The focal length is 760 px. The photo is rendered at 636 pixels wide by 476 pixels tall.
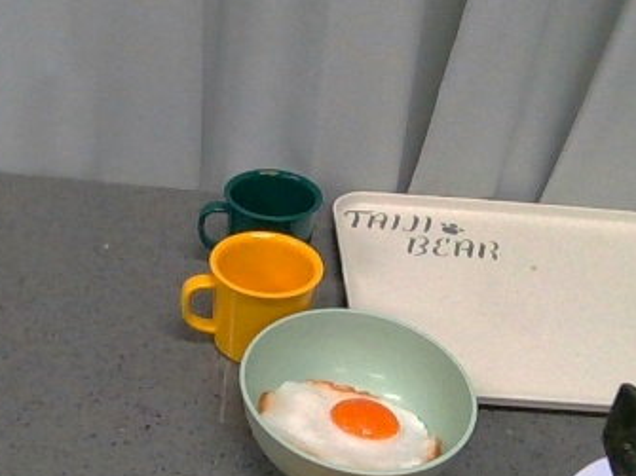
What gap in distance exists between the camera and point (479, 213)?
739mm

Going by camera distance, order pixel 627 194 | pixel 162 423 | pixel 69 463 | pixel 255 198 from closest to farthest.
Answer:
pixel 69 463, pixel 162 423, pixel 255 198, pixel 627 194

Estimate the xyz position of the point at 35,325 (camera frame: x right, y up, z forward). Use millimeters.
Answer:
(-203, -63, 523)

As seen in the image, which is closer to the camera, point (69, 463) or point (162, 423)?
point (69, 463)

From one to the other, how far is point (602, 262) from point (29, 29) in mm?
538

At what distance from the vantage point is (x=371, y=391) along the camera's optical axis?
48.3 cm

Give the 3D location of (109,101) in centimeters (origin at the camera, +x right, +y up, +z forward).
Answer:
(-19.0, 12.4, 67.5)

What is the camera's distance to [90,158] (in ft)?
2.308

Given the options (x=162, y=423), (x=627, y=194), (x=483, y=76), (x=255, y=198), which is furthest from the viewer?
(x=627, y=194)

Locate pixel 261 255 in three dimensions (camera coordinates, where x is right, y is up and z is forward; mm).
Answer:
(-41, -12, 529)

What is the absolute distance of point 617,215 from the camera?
0.749m

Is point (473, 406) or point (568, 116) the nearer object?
point (473, 406)

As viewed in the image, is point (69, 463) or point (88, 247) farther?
point (88, 247)

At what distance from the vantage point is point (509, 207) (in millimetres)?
739

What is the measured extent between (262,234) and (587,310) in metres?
0.276

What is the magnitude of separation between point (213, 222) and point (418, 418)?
263mm

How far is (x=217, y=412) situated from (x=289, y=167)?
0.310 m

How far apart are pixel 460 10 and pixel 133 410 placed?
1.398 ft

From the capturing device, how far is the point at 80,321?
53.1cm

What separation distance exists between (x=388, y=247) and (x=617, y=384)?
208 millimetres

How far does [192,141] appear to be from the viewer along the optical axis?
2.289 feet

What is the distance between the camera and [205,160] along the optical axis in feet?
2.366

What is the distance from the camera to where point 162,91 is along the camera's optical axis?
0.671 meters
